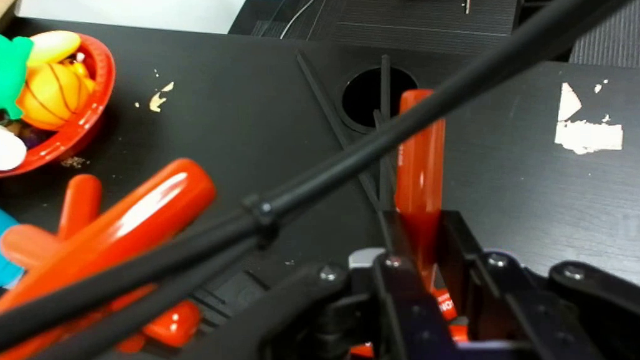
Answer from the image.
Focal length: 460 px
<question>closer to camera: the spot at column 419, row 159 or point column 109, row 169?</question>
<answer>For the spot at column 419, row 159 versus point column 109, row 169, closer to the camera is the spot at column 419, row 159.</answer>
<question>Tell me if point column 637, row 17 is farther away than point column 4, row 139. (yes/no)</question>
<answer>Yes.</answer>
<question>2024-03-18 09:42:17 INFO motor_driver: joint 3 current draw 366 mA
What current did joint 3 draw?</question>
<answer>Joint 3 drew 366 mA.</answer>
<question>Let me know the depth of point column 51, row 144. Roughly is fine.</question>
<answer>The image puts point column 51, row 144 at a depth of 426 mm.</answer>
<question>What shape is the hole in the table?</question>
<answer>Round</answer>
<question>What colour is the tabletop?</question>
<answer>Black</answer>
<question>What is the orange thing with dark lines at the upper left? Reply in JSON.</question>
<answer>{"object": "toy basketball"}</answer>
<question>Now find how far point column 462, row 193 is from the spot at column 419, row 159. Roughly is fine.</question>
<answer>As the crow flies, the spot at column 419, row 159 to point column 462, row 193 is 230 mm.</answer>
